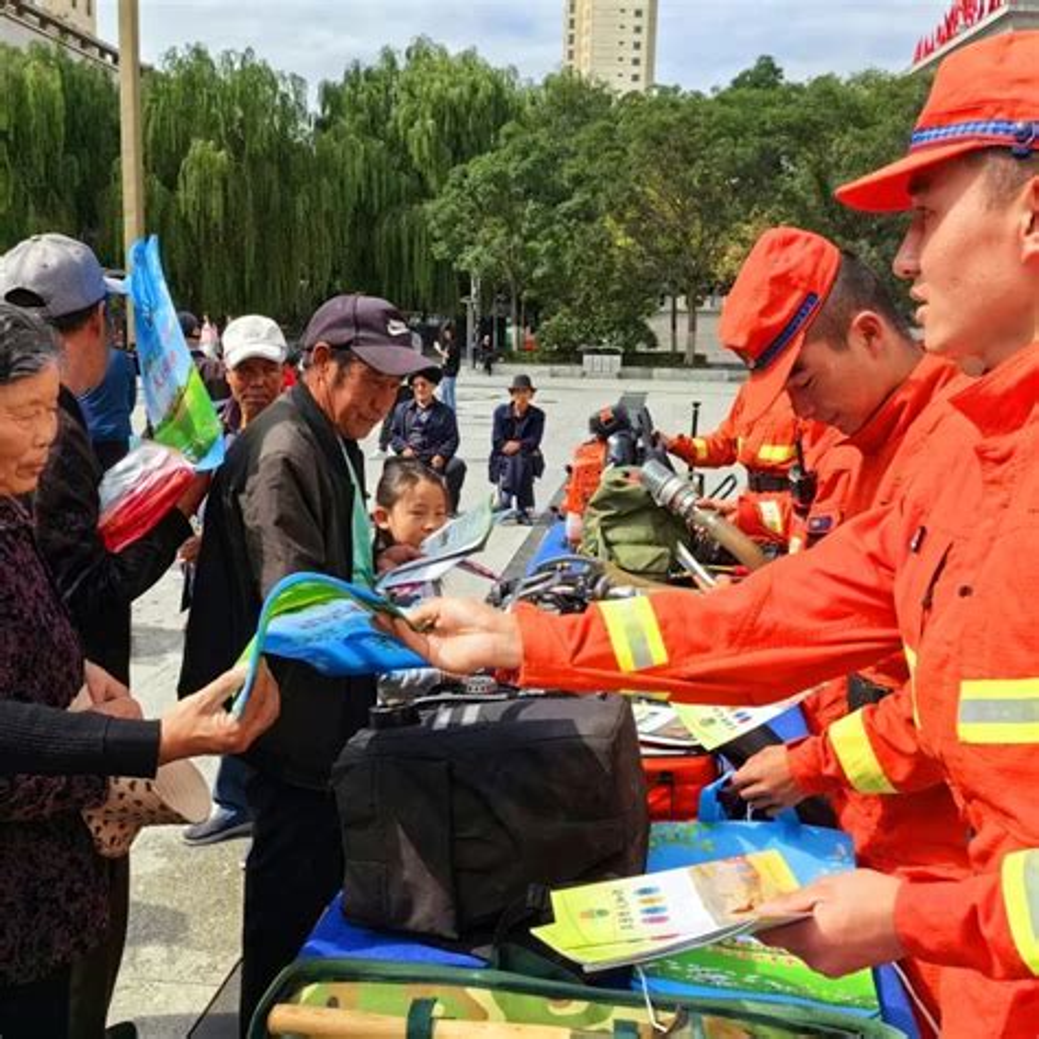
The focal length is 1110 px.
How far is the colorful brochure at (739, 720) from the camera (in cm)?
248.6
